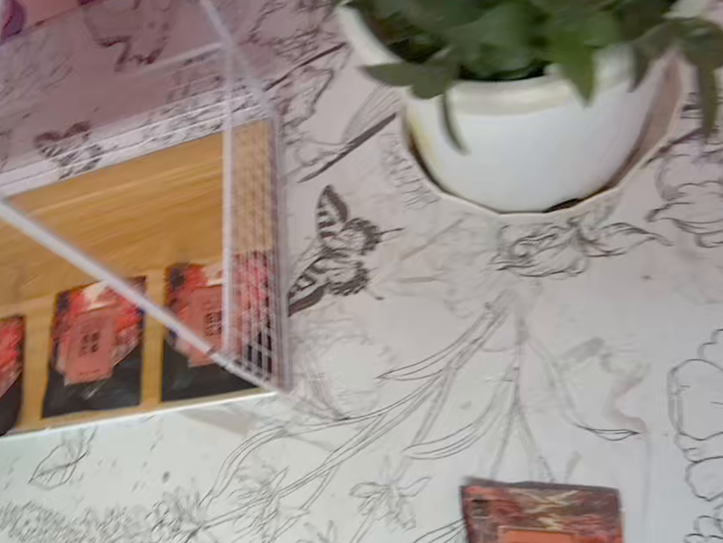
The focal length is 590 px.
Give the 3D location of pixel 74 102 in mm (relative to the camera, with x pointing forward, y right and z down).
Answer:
(519, -258, -139)

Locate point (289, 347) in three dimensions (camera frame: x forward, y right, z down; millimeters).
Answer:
(379, -48, 47)

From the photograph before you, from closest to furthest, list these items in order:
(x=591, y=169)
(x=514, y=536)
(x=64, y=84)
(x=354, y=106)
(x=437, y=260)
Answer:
(x=514, y=536) → (x=591, y=169) → (x=437, y=260) → (x=354, y=106) → (x=64, y=84)

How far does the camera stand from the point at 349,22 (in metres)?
0.268

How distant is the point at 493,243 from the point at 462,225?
0.022 m

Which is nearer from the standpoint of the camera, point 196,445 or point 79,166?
point 196,445

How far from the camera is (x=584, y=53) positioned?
19.3cm

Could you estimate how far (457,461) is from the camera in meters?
0.328

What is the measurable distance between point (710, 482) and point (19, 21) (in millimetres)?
686

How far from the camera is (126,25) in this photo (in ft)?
1.744

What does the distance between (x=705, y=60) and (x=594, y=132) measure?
0.284 ft

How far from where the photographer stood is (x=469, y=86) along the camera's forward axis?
0.787 ft

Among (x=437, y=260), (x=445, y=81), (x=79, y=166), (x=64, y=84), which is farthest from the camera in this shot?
(x=64, y=84)

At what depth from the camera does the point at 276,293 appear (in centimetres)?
38.6

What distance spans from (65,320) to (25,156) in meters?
0.181

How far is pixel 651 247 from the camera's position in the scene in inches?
13.45

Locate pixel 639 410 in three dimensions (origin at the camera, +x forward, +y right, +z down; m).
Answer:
(0.314, 0.142, 0.068)

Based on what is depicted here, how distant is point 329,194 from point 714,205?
0.744ft

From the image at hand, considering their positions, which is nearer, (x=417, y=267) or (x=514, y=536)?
(x=514, y=536)

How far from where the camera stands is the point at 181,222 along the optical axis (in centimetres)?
42.0

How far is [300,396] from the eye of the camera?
367mm

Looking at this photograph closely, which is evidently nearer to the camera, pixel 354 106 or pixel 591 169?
pixel 591 169

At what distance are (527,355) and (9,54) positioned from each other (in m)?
0.551
